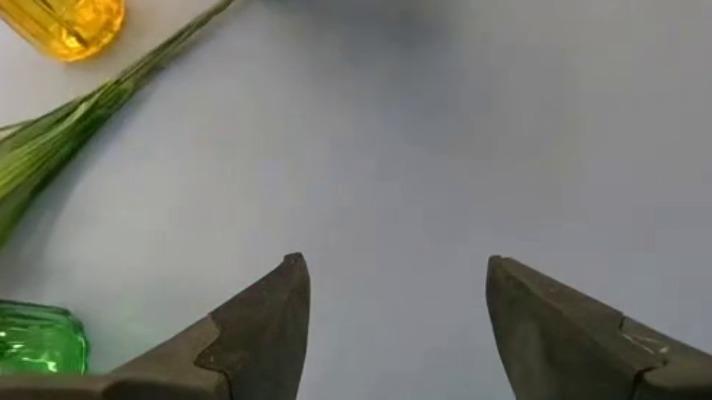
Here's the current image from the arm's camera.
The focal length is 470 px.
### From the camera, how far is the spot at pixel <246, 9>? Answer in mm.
~289 millimeters.

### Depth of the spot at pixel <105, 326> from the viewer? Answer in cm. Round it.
~24 centimeters.

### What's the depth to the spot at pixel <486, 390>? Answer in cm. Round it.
~19 centimeters.

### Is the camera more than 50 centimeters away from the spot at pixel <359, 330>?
No.

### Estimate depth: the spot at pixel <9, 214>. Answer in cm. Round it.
~28 centimeters.

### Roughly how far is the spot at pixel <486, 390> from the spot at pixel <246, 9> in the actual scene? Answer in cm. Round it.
~25 centimeters.

